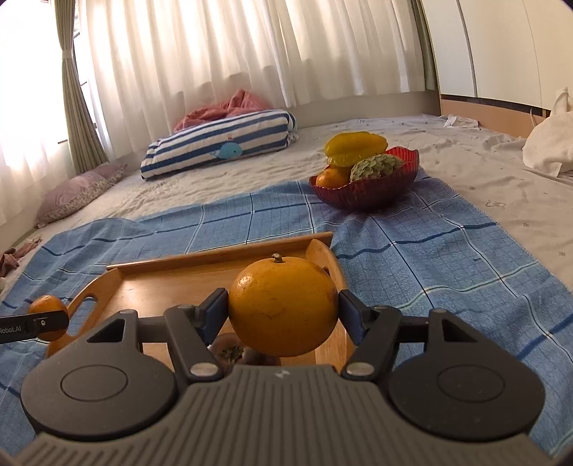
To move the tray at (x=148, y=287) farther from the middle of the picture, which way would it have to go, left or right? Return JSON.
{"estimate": "left"}
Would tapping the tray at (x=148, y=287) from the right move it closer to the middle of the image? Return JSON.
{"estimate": "no"}
